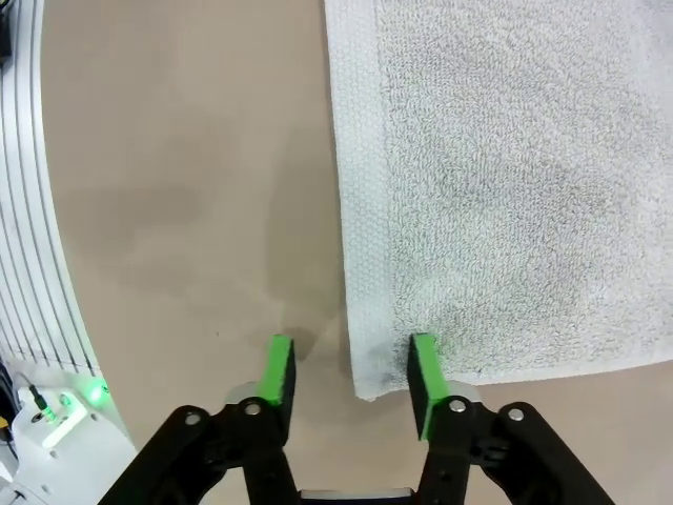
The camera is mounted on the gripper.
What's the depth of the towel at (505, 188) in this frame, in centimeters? I'd say 12.6cm.
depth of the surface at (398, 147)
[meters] About 0.126m from the camera.
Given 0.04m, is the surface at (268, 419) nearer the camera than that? no
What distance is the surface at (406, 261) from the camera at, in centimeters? Somewhere near 14.0cm.
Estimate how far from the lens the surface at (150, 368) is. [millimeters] The surface at (150, 368) sits about 174mm away.
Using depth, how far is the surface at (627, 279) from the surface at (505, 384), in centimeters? Around 7.2cm, point to point.
